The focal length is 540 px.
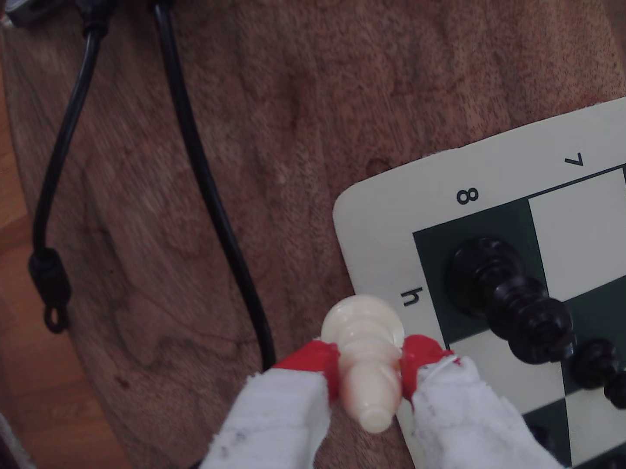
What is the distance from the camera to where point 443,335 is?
0.519 feet

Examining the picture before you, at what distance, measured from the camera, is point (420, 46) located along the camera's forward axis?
0.144m

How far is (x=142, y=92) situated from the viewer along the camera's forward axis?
0.493 ft

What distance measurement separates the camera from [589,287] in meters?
0.154

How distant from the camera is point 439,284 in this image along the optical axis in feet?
0.510

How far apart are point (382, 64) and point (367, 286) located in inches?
2.56

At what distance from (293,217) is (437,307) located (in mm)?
50

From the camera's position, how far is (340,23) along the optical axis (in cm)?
14.4

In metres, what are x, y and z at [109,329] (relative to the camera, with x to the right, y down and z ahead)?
(-0.069, 0.031, 0.164)

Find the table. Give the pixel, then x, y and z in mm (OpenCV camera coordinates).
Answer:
(321, 90), at (2, -41, 148)

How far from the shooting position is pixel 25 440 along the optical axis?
103.0 cm

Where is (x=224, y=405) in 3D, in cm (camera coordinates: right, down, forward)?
(-3.0, 5.6, 16.7)

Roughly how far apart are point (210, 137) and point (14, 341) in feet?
3.432

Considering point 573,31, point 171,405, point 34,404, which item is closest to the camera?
point 573,31

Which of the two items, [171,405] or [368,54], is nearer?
[368,54]

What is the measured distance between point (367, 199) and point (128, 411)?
110 mm

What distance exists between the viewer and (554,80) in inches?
5.65

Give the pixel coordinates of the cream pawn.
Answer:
[364, 356]

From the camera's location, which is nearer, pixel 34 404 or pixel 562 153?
pixel 562 153
